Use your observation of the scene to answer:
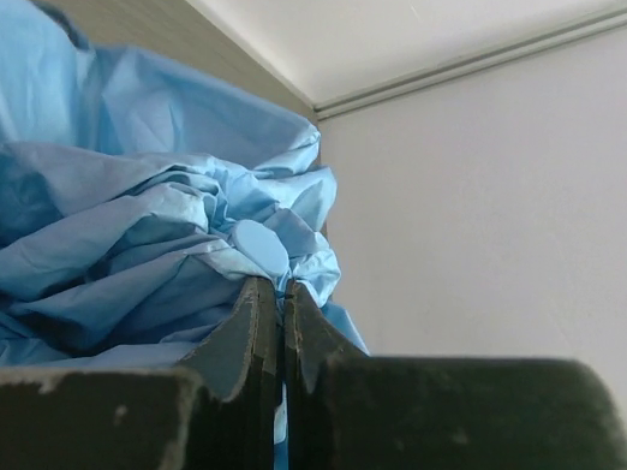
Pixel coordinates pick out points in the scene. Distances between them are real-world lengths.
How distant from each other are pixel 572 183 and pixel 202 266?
2.431 feet

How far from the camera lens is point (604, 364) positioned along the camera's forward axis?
0.68 m

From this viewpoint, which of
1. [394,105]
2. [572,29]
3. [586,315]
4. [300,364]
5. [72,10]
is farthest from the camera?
[394,105]

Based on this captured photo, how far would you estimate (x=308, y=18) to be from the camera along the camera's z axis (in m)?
0.71

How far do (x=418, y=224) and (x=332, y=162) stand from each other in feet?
0.72

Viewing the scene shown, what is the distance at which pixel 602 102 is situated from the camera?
74.4cm

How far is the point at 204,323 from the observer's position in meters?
0.15

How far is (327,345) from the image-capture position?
0.301ft

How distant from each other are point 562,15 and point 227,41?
1.733ft

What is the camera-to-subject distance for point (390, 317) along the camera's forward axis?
0.82 meters

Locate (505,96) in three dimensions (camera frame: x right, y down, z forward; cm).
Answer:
(32.5, -23.5, 81.4)

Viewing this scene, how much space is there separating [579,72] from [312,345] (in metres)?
0.85

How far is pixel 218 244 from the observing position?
0.15 meters

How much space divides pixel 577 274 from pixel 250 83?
1.854ft

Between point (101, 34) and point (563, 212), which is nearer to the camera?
point (101, 34)

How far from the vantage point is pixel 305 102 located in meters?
0.89

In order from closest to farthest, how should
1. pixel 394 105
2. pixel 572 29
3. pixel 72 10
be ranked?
1. pixel 72 10
2. pixel 572 29
3. pixel 394 105

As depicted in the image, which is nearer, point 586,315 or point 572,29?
point 586,315

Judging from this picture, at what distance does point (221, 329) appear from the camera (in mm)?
99

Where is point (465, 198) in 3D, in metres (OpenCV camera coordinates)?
(0.256, -0.061, 0.811)

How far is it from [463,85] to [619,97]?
238 mm

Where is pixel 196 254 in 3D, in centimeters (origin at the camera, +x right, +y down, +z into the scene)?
(-3.7, 0.6, 14.6)

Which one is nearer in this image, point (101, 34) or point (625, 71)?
point (101, 34)
